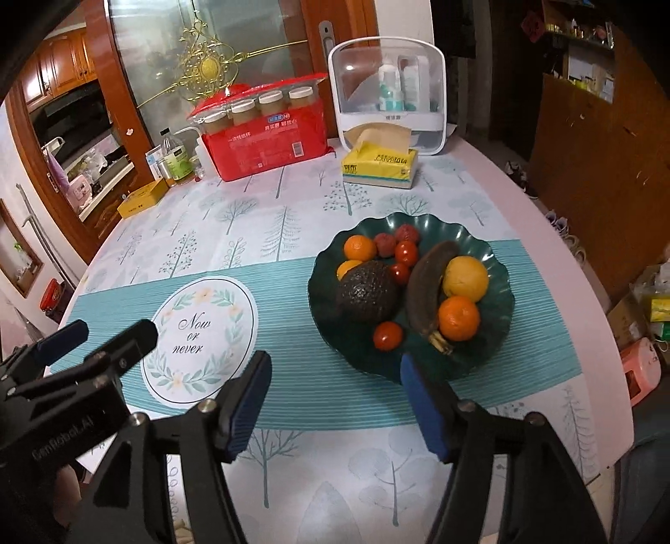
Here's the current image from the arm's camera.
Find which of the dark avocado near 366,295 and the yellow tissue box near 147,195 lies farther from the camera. yellow tissue box
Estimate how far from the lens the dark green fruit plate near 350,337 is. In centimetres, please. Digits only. 25.8
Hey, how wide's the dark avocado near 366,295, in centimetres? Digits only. 6.1
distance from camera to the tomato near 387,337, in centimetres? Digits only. 24.2
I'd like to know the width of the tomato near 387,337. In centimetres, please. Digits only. 2.9
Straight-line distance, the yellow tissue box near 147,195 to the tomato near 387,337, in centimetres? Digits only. 79.1
